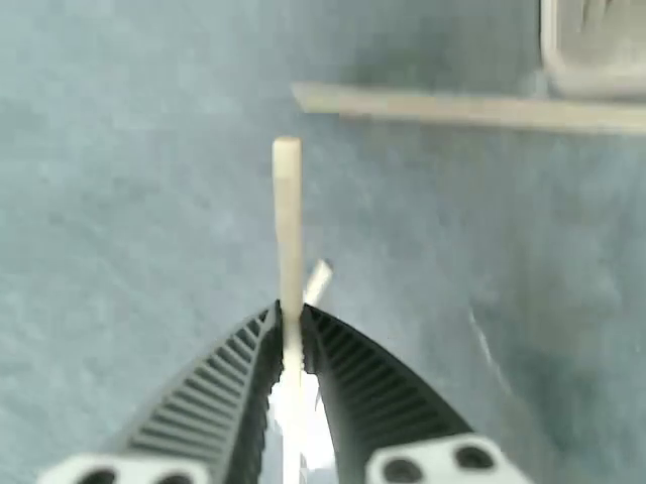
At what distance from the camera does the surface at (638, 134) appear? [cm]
20.3
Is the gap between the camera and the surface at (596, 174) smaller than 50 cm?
yes
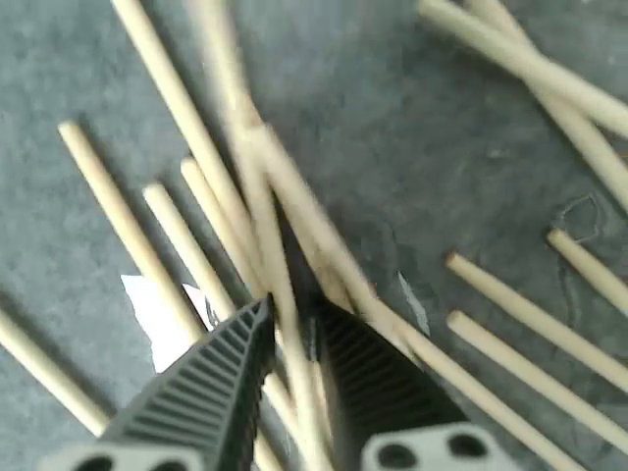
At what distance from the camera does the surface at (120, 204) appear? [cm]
11.8
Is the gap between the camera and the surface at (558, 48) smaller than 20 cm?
yes
